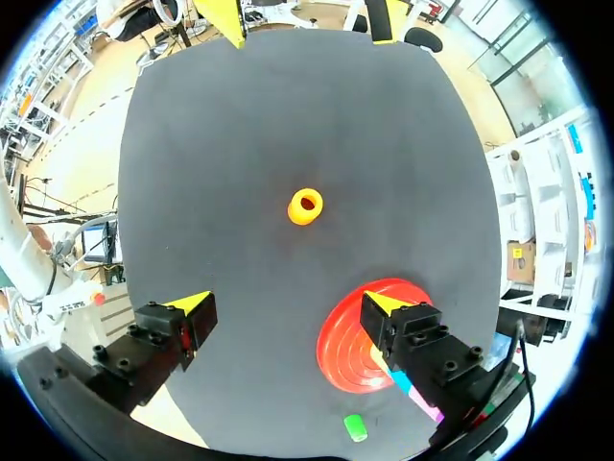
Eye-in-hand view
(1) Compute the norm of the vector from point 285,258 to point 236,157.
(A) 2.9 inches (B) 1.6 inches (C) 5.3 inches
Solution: C
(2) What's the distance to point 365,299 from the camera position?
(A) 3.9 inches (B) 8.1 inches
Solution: A
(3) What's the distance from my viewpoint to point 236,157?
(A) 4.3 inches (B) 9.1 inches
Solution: B
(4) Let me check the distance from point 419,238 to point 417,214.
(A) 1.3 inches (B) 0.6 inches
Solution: A
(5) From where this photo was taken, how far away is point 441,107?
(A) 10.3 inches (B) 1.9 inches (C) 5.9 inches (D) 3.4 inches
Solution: A
